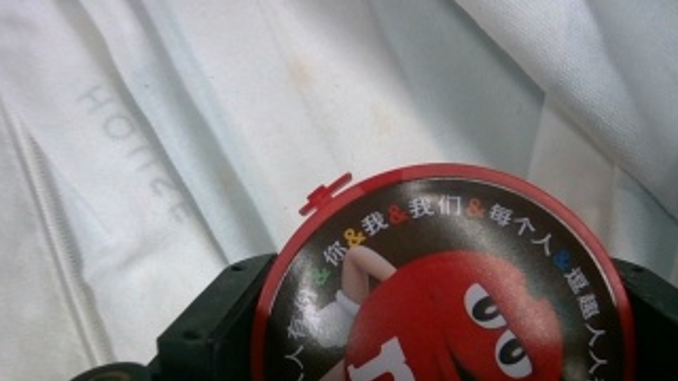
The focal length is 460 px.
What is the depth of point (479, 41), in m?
0.168
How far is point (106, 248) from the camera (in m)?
0.154
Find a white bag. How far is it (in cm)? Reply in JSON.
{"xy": [136, 149], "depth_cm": 15.0}
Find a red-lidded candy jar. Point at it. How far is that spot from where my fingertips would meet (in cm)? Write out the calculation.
Where the fingertips would meet: pixel (427, 280), depth ≈ 11.2 cm
Red-lidded candy jar: pixel (445, 337), depth ≈ 6.5 cm
Forward = object depth - fingertip depth = 6.5 - 11.2 = -4.7 cm
Right of the fingertips ≈ -0.1 cm
Down from the fingertips ≈ 0.5 cm
Distance = √(forward² + right² + down²) = √((-4.7)² + (-0.1)² + 0.5²) = 4.7 cm
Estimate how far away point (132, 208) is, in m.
0.151
